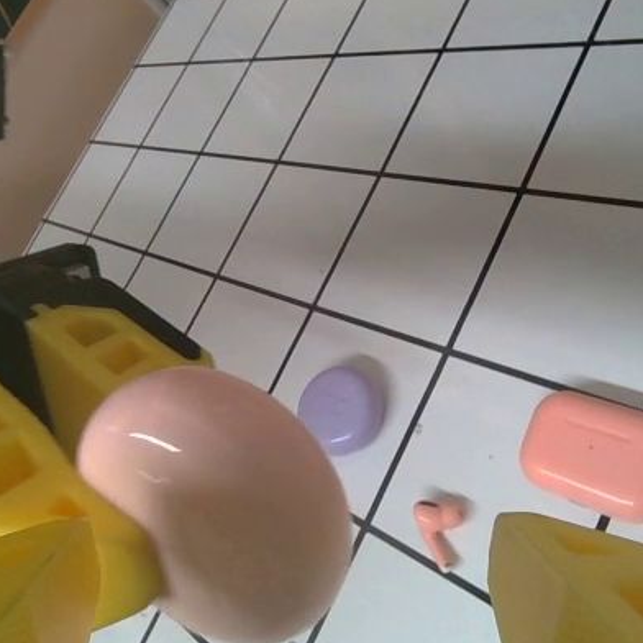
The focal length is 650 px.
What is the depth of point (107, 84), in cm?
77.2
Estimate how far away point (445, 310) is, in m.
0.355
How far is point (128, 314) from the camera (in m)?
0.152
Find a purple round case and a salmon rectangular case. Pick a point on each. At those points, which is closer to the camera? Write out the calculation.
Purple round case: at (343, 405), depth ~ 34.5 cm
Salmon rectangular case: at (599, 455), depth ~ 26.0 cm
Depths: 26.0 < 34.5
Closer: salmon rectangular case
